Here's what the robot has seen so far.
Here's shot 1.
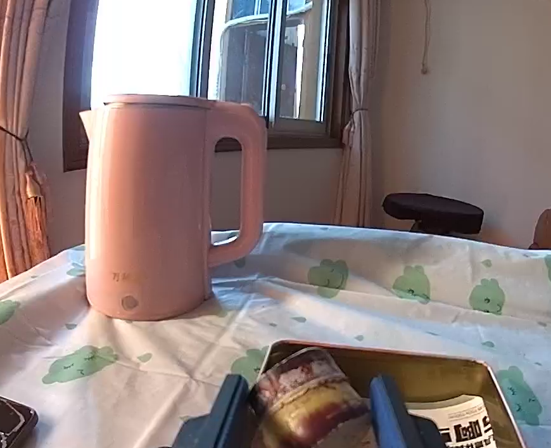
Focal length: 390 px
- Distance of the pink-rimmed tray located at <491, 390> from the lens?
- 0.201 m from the camera.
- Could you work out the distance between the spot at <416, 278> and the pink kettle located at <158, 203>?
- Just about 0.288 m.
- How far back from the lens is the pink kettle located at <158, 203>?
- Its depth is about 0.346 m.
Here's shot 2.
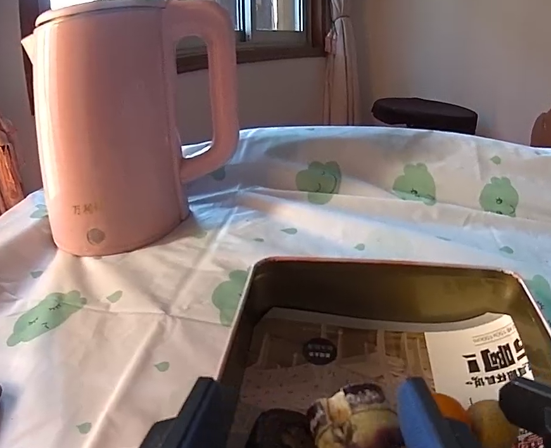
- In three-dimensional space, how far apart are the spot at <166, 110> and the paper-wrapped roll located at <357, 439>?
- 0.293 m
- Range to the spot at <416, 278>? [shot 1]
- That's 0.417 m.
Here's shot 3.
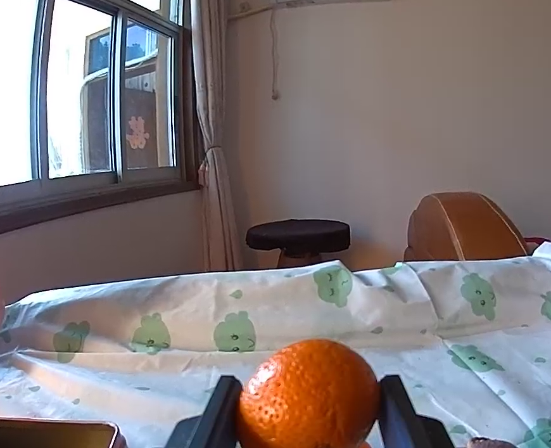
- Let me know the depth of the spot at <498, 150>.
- Around 2.196 m.
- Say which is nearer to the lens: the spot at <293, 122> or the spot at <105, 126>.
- The spot at <105, 126> is closest.
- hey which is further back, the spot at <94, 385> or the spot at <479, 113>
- The spot at <479, 113>, by depth.
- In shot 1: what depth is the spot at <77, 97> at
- Close to 0.954 m.
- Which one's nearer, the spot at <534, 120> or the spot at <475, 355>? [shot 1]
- Pretty sure it's the spot at <475, 355>.
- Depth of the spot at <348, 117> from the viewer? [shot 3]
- It's about 2.452 m away.
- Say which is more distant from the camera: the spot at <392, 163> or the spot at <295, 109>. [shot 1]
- The spot at <392, 163> is further away.
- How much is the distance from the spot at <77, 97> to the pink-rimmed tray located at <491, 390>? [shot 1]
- 1.128 m or so.
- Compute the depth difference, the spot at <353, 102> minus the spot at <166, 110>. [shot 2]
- 1.971 m behind.
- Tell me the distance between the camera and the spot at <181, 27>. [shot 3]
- 2.236 m from the camera.
